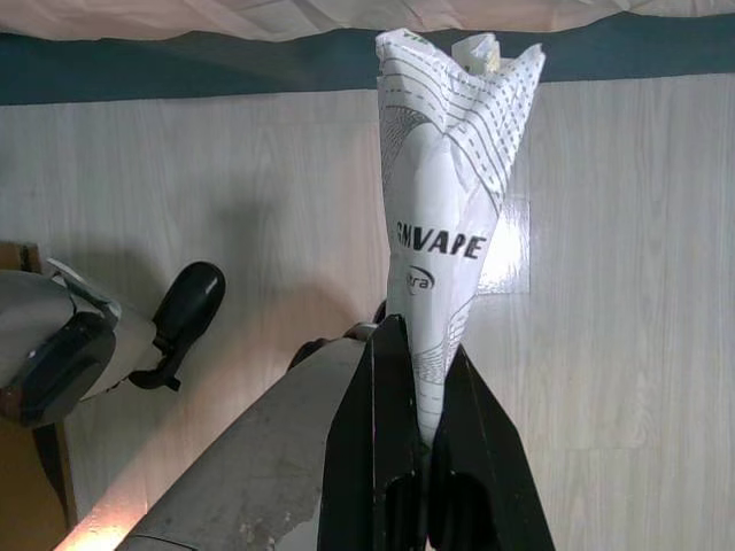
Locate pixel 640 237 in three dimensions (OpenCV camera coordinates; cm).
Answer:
(38.2, -4.3, 65.1)

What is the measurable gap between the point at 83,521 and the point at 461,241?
85.4 centimetres

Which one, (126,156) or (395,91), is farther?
(126,156)

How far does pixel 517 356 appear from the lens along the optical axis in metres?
0.68

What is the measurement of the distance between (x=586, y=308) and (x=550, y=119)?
10.61 inches

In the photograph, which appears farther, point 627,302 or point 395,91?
point 627,302

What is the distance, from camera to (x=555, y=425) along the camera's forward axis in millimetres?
683

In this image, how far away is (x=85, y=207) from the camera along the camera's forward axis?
2.189 feet

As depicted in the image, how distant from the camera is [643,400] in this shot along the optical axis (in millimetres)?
673

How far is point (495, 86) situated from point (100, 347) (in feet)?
1.11

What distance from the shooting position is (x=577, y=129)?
0.65 metres

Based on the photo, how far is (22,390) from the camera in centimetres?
28.1

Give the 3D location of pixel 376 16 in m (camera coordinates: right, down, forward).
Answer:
(0.008, -0.210, 0.390)

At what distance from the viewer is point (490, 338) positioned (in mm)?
676

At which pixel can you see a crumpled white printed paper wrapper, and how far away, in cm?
(454, 184), 6.6 cm

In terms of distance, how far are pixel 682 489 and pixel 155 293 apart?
818 mm

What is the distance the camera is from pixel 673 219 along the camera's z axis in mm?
651
